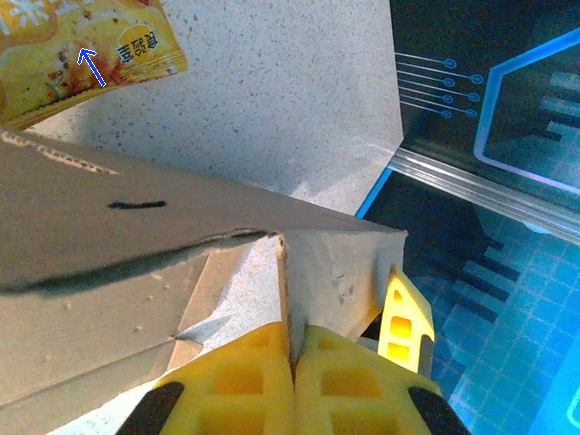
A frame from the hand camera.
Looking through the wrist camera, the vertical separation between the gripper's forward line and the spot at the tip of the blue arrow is 2.6 inches up.
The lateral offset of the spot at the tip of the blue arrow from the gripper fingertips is 4.7 inches left.
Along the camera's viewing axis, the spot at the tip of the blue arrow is 7.6 inches out.
